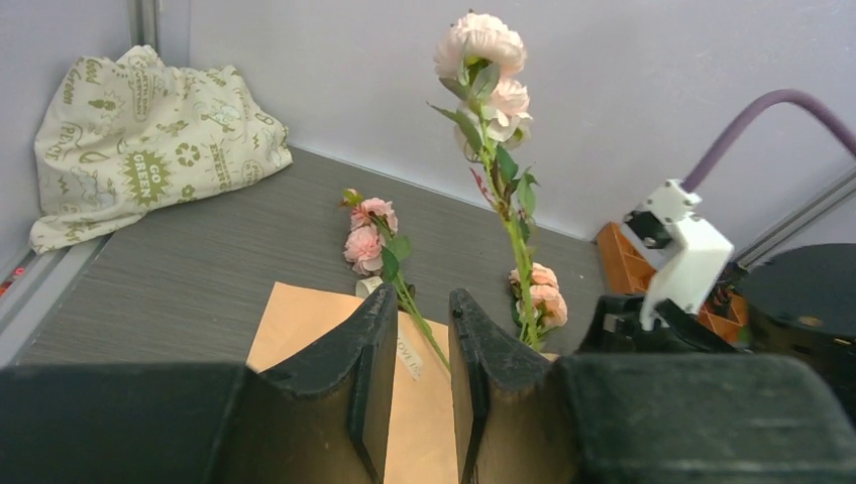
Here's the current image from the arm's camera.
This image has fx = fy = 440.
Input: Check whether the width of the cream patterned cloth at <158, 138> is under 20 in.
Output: yep
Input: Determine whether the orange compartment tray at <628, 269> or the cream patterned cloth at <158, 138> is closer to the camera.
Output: the cream patterned cloth
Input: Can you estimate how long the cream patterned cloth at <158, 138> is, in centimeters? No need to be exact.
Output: 28 cm
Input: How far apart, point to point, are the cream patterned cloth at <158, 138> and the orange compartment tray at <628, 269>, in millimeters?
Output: 769 mm
